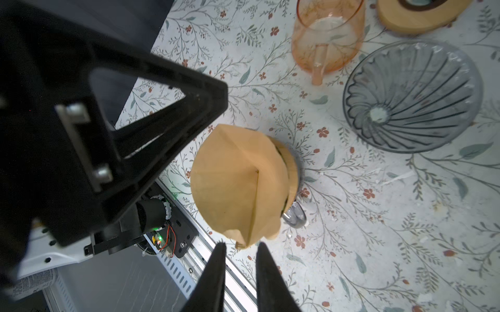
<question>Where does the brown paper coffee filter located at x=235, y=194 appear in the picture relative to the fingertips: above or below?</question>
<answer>The brown paper coffee filter located at x=235, y=194 appears above the fingertips in the picture.</answer>
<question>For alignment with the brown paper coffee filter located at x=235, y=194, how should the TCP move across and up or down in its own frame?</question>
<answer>It's 0.004 m to the left and 0.032 m down.</answer>
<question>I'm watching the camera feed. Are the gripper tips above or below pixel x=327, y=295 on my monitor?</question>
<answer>In the image, the gripper tips are above pixel x=327, y=295.</answer>
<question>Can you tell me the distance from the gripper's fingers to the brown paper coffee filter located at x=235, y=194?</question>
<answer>I'd put it at 0.090 m.</answer>
